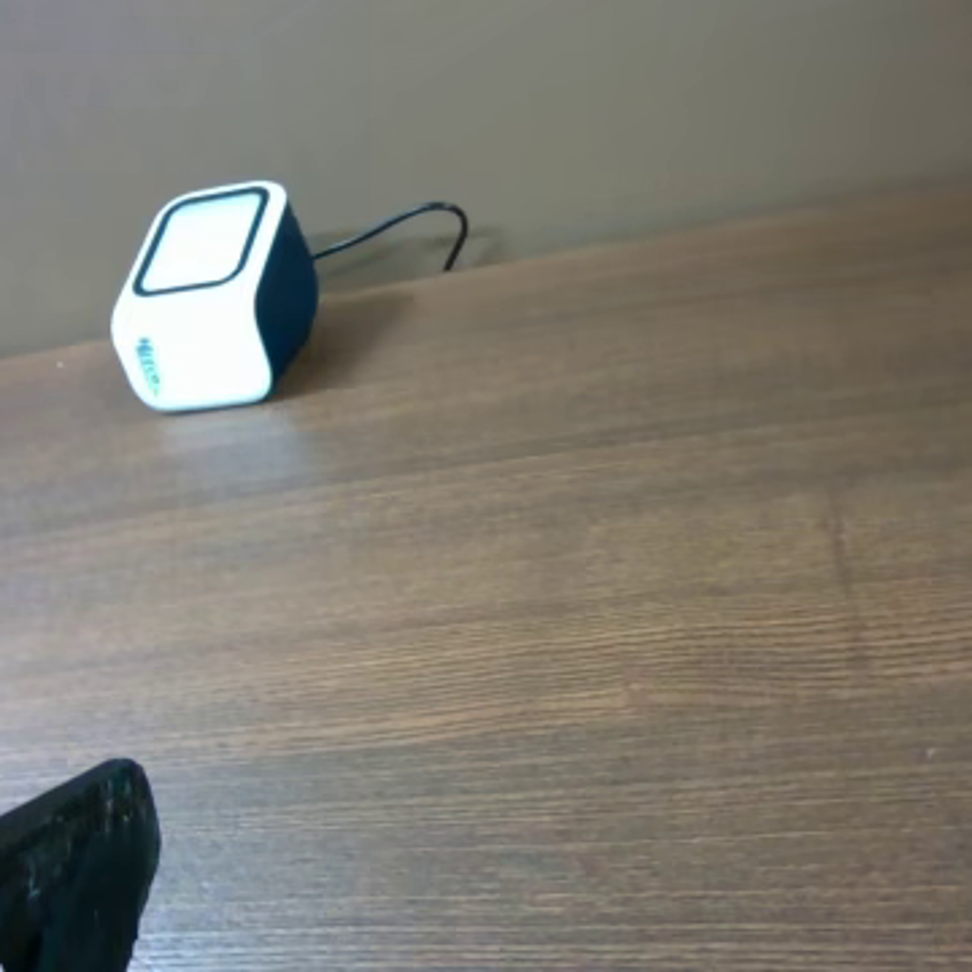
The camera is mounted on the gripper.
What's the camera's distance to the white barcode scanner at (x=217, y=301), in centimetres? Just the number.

46.8

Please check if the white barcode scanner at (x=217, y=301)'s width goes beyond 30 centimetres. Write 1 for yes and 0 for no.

0

